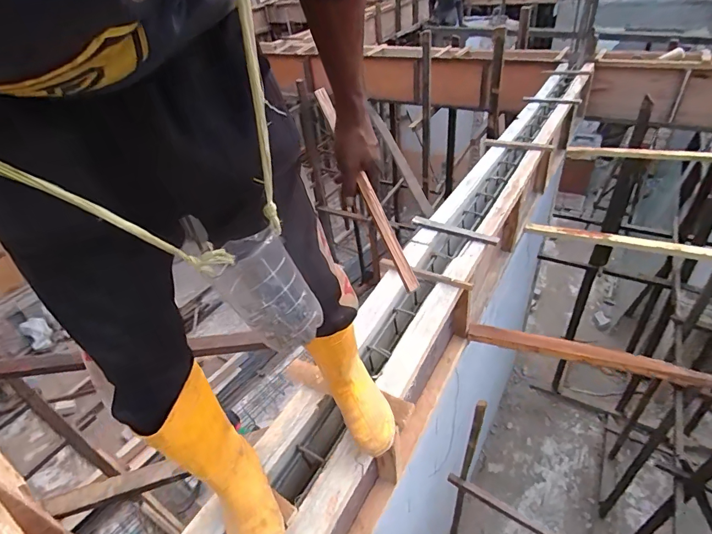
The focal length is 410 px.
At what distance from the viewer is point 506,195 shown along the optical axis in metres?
1.57

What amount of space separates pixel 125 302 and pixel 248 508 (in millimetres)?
479

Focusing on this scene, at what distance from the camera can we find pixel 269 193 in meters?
0.34

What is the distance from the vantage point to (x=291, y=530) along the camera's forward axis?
2.505ft

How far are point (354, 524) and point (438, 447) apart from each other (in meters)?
0.78

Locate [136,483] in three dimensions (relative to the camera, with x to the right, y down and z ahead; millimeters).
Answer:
(-669, 660, 1237)

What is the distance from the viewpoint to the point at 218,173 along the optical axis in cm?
46.5

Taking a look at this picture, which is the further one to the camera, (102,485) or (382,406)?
(102,485)

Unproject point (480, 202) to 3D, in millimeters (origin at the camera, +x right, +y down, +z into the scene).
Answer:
(545, -281, 1776)

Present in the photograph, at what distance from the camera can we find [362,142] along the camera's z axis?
55.7cm

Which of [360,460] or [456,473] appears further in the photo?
[456,473]

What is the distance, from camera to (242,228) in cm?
48.6

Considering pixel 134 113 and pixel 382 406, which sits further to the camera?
pixel 382 406

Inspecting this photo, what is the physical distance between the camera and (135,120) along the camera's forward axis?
1.436ft

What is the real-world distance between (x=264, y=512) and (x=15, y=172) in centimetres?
73.8

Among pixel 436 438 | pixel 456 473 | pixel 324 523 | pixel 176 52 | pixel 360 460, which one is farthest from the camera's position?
pixel 456 473

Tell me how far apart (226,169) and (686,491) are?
106.79 inches

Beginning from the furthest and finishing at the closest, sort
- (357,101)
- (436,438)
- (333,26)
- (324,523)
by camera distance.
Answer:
(436,438) > (324,523) > (357,101) > (333,26)

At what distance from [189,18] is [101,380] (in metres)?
0.47

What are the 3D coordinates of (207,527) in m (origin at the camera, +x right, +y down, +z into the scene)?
(-0.285, 0.499, 0.780)

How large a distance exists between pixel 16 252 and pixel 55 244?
4.3 cm

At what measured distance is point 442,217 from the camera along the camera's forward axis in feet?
5.73

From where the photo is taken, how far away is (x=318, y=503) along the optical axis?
2.641 ft
